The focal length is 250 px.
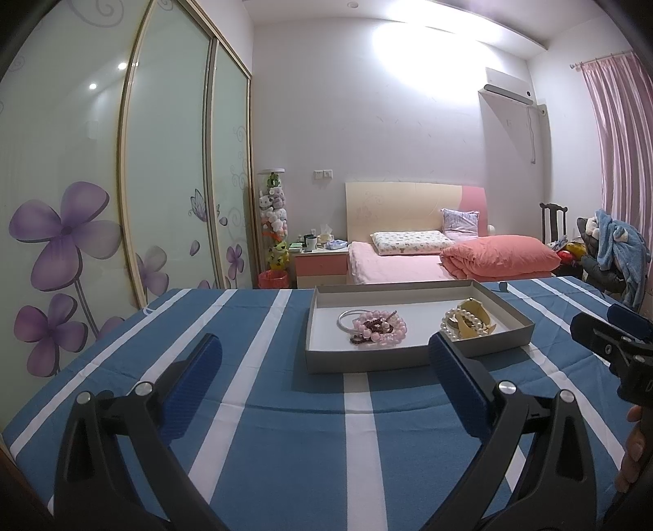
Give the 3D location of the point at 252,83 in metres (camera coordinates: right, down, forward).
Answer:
(-0.745, -1.852, 1.965)

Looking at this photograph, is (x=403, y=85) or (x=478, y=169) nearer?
(x=403, y=85)

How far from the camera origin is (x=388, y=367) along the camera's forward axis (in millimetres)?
270

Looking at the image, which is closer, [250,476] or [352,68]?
[250,476]

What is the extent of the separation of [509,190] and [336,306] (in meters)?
2.807

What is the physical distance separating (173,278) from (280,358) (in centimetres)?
104.4

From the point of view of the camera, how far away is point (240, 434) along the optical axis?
0.185m

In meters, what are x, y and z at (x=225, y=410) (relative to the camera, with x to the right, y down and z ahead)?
(-0.104, 0.149, 0.213)

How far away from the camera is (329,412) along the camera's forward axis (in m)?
0.217

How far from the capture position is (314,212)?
91.15 inches

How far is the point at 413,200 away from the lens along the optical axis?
2.190 meters

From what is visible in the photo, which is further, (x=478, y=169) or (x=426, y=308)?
(x=478, y=169)

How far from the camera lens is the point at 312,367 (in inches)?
10.71

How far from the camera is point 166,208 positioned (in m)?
1.014

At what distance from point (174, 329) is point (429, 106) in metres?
2.680

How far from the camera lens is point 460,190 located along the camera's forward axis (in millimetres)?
2141

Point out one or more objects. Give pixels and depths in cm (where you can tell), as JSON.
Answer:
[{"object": "pink bed", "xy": [429, 261], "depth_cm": 169.0}, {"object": "pearl bracelet", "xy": [459, 323]}, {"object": "shallow grey box tray", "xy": [367, 362], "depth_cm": 26.7}, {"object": "nightstand", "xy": [320, 265], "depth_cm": 208.3}, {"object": "pink bead bracelet", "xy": [380, 329]}, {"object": "silver bangle", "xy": [345, 319]}]

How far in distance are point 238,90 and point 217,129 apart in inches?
25.93
